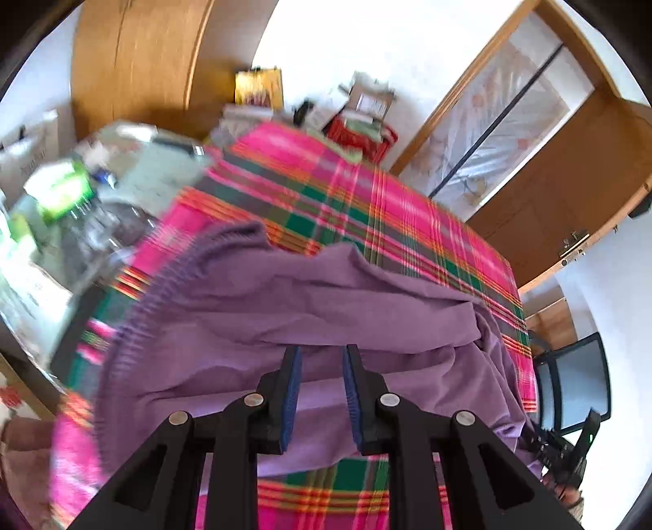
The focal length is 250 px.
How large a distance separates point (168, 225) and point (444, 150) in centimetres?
168.1

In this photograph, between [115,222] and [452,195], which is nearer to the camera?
[115,222]

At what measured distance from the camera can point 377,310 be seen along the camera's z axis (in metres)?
0.27

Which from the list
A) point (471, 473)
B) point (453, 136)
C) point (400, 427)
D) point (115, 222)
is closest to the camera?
point (471, 473)

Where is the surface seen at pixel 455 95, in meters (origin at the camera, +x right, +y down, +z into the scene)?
(0.652, -0.949, 0.833)

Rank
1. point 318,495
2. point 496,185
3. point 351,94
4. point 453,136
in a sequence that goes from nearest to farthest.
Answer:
point 318,495
point 351,94
point 453,136
point 496,185

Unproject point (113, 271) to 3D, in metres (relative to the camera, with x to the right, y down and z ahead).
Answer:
(-0.337, -0.025, 0.294)

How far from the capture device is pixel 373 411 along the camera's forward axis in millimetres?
76

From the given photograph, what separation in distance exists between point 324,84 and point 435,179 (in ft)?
3.33

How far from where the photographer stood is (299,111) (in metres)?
1.04

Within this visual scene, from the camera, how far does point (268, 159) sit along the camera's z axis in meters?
0.37

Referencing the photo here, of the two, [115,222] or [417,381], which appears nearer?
[417,381]

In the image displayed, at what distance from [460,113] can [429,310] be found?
1.52 meters

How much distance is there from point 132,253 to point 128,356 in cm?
12.3

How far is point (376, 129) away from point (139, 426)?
123.3 centimetres

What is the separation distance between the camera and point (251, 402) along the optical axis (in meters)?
0.07

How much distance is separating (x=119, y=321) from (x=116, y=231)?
0.26 metres

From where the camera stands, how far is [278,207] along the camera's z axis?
324mm

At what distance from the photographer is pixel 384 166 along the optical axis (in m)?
1.29

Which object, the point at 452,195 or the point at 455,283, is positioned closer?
the point at 455,283

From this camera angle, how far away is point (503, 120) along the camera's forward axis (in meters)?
1.01

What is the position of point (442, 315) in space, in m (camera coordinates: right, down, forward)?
(0.156, 0.037, 0.301)

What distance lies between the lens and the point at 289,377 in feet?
0.30
